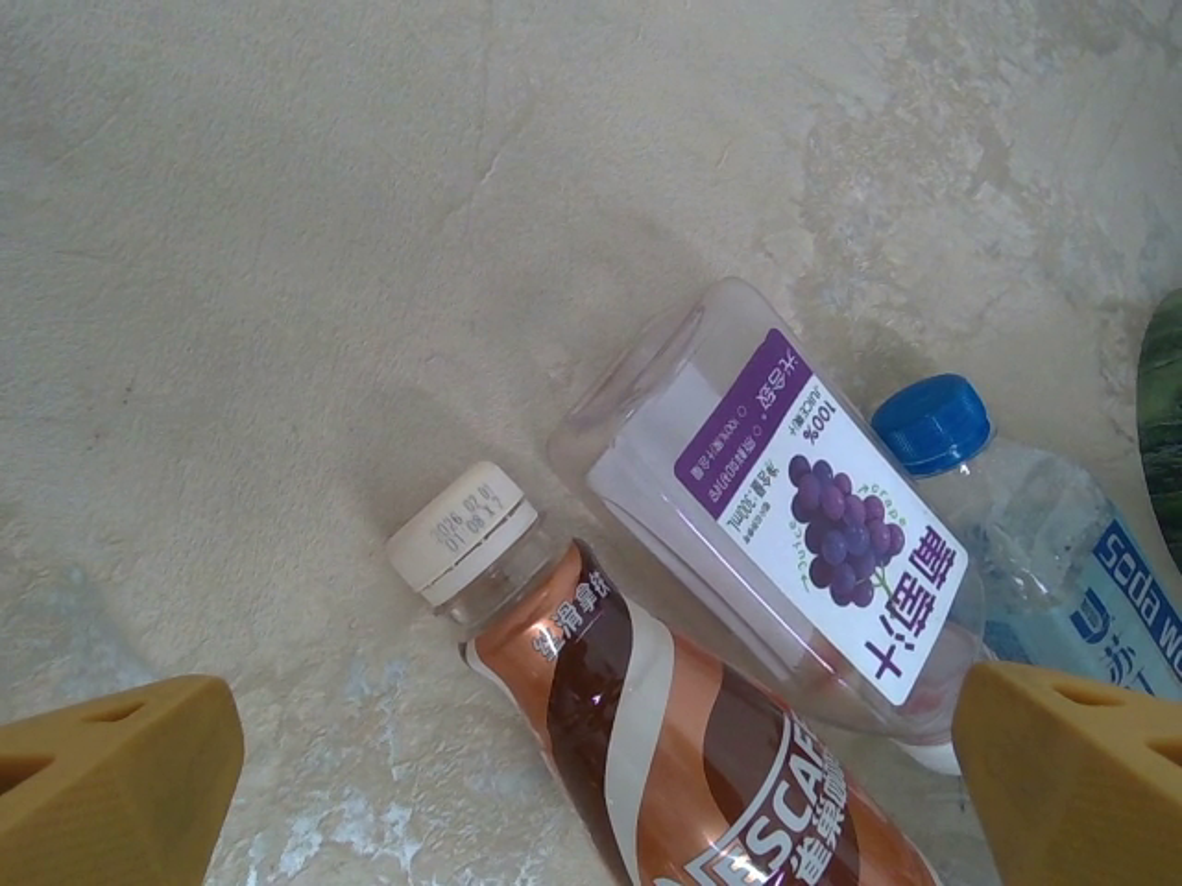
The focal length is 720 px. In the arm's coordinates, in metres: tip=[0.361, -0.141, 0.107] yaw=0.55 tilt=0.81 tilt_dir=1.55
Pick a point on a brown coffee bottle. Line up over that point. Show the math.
Brown coffee bottle: at (684, 739)
Going straight down, the gripper lands at: (401, 647)
Gap right in the image ≈ 0.048 m
Gap up in the image ≈ -0.016 m
Image right, in the arm's axes = (cos(yaw), sin(yaw)) = (cos(0.55), sin(0.55)) = (0.853, 0.523)
Image up, in the arm's axes = (-sin(yaw), cos(yaw)) = (-0.523, 0.853)
Move = gap right · image right + gap up · image up = 0.048 · (0.853, 0.523) + (-0.016) · (-0.523, 0.853) = (0.049, 0.011) m
Target = tip + move = (0.361, -0.141) + (0.049, 0.011) = (0.410, -0.130) m
Distance to move = √(0.049² + 0.011²) = 0.050 m
Lined up to begin with (within 0.02 m)? 0.050 ≥ 0.02, so no
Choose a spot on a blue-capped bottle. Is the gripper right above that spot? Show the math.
Blue-capped bottle: at (1035, 554)
Going straight down, the gripper lands at: (401, 647)
Gap right in the image ≈ 0.172 m
Gap up in the image ≈ 0.024 m
Image right, in the arm's axes = (cos(yaw), sin(yaw)) = (cos(0.55), sin(0.55)) = (0.853, 0.523)
Image up, in the arm's axes = (-sin(yaw), cos(yaw)) = (-0.523, 0.853)
Move = gap right · image right + gap up · image up = 0.172 · (0.853, 0.523) + 0.024 · (-0.523, 0.853) = (0.134, 0.110) m
Target = tip + move = (0.361, -0.141) + (0.134, 0.110) = (0.495, -0.031) m
Distance to move = √(0.134² + 0.110²) = 0.173 m
Lined up (within 0.02 m)? 0.173 ≥ 0.02, so no
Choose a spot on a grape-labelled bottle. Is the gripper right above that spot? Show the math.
Grape-labelled bottle: at (795, 508)
Going straight down, the gripper lands at: (401, 647)
Gap right in the image ≈ 0.086 m
Gap up in the image ≈ 0.034 m
Image right, in the arm's axes = (cos(yaw), sin(yaw)) = (cos(0.55), sin(0.55)) = (0.853, 0.523)
Image up, in the arm's axes = (-sin(yaw), cos(yaw)) = (-0.523, 0.853)
Move = gap right · image right + gap up · image up = 0.086 · (0.853, 0.523) + 0.034 · (-0.523, 0.853) = (0.056, 0.074) m
Target = tip + move = (0.361, -0.141) + (0.056, 0.074) = (0.417, -0.067) m
Distance to move = √(0.056² + 0.074²) = 0.093 m
Lined up (within 0.02 m)? 0.093 ≥ 0.02, so no
